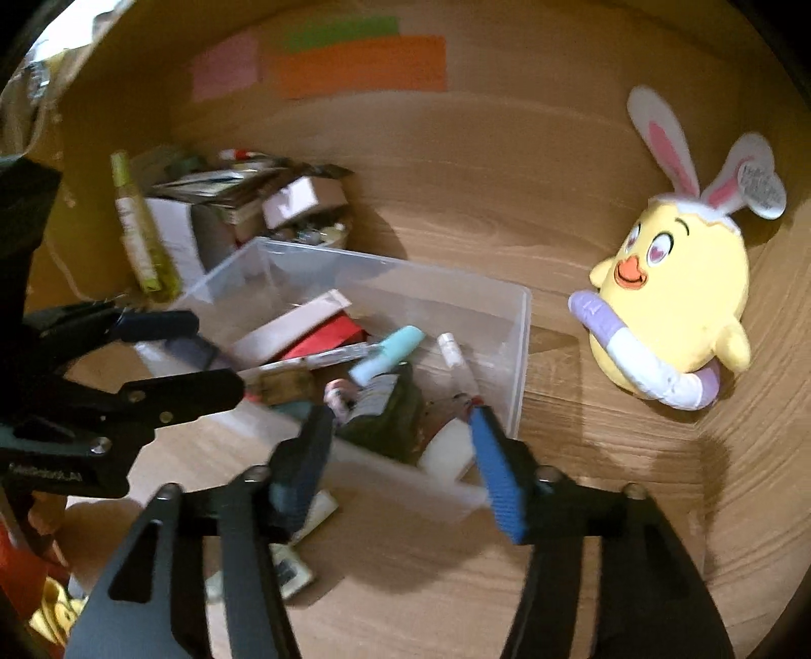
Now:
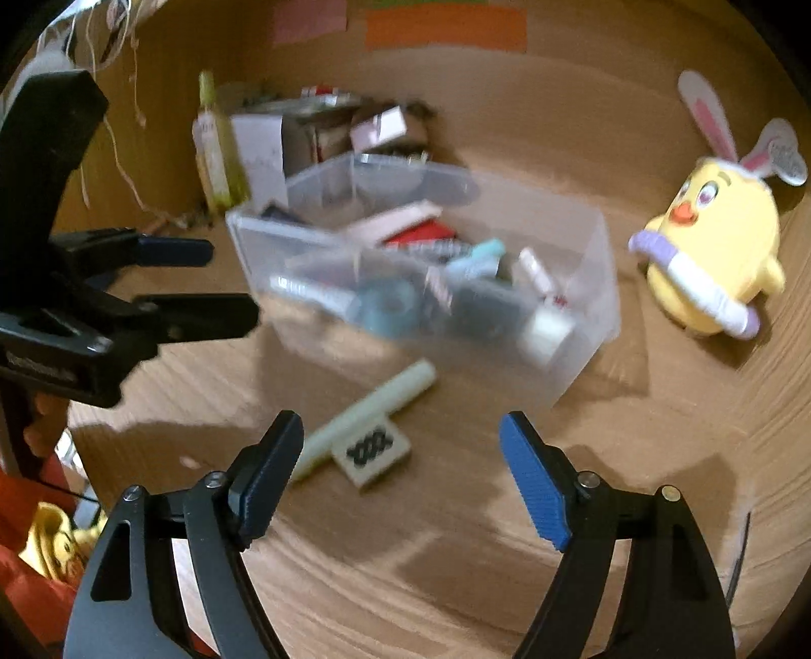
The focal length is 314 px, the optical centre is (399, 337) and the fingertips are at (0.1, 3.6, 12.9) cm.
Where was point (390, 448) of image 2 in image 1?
[295, 578]
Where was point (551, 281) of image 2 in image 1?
[468, 374]
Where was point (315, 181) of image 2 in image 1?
[233, 268]
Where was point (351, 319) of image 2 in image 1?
[260, 437]
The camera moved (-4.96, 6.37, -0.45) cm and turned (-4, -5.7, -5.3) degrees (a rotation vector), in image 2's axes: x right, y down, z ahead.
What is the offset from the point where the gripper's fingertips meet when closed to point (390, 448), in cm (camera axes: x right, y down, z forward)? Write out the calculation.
In image 1: (295, 578)
Lens distortion: too large to triangulate
Depth by eye ≈ 14.7 cm
Right of the camera ≈ -0.5 cm
Down from the camera ≈ 5.4 cm
From the fingertips = (right, down, depth) − fingertips = (-0.5, 5.4, 14.7) − (0.1, 3.6, 12.9) = (-0.6, 1.8, 1.8) cm
Would the fingertips close on that exact spot? no
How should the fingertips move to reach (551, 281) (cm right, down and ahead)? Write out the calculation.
In image 1: (468, 374)
Lens distortion: too large to triangulate
Depth by eye ≈ 23.4 cm
Right of the camera ≈ 12.5 cm
Down from the camera ≈ -4.7 cm
From the fingertips = (right, down, depth) − fingertips = (12.5, -4.7, 23.4) − (0.1, 3.6, 12.9) = (12.4, -8.3, 10.5) cm
Would the fingertips close on that exact spot? no
